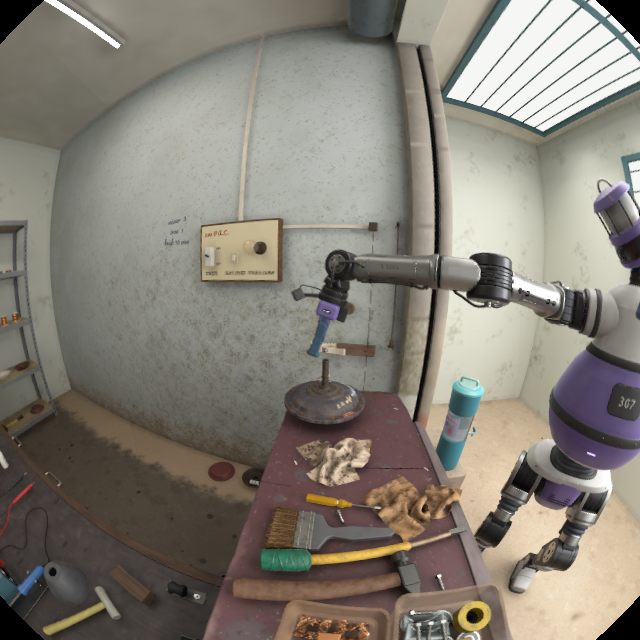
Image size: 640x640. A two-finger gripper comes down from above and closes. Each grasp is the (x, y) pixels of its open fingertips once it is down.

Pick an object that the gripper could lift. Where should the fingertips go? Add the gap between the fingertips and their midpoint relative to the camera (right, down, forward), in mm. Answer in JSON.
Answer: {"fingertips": [[127, 595], [141, 578]], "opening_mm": 56, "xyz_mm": [-350, 503, 185]}

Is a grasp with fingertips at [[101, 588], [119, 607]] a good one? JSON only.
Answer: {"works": false, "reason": "slips"}

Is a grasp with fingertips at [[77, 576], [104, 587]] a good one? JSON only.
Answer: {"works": false, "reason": "slips"}

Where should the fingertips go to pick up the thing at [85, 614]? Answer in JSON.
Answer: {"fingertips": [[81, 607], [94, 624]]}

